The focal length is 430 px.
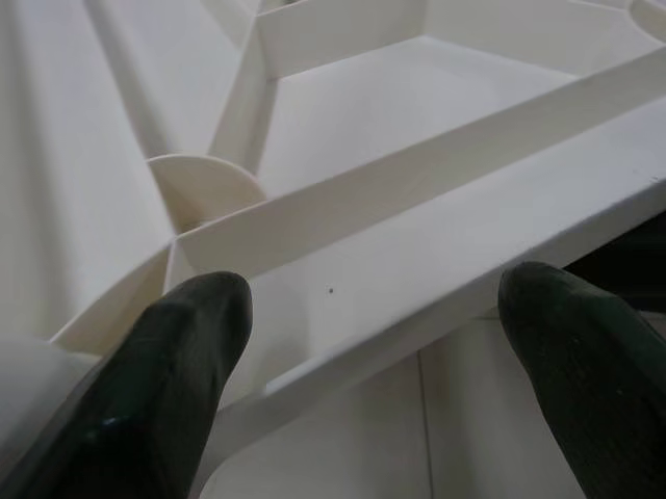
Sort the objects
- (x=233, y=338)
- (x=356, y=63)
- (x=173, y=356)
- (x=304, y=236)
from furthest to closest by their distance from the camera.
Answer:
(x=356, y=63) → (x=304, y=236) → (x=233, y=338) → (x=173, y=356)

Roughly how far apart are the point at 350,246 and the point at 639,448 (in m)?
0.108

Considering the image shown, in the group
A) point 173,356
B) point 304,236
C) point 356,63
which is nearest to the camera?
point 173,356

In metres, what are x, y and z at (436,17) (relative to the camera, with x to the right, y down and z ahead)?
(0.059, -0.136, 0.244)

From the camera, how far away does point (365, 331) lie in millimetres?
117

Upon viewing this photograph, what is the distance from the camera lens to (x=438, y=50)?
247 mm

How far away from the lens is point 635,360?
6.1 cm

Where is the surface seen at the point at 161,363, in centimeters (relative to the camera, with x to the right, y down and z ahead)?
(-2.5, 1.6, 6.0)

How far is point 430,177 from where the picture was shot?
0.168 meters

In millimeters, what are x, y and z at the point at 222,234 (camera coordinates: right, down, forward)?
(-37, -5, 138)

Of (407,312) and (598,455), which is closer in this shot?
(598,455)

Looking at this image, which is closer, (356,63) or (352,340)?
(352,340)

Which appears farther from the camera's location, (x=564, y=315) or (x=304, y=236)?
(x=304, y=236)

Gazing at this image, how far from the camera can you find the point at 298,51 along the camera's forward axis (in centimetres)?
23.2

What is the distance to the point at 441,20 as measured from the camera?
24.4 cm

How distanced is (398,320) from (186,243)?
0.069 m

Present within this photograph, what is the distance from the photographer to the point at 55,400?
0.067 meters

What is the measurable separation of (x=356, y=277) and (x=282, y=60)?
0.476 feet

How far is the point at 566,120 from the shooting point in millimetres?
183

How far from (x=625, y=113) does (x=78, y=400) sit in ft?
0.762

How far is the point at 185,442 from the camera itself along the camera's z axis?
6.9cm

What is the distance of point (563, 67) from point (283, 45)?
14.7 centimetres

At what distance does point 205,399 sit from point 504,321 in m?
0.068
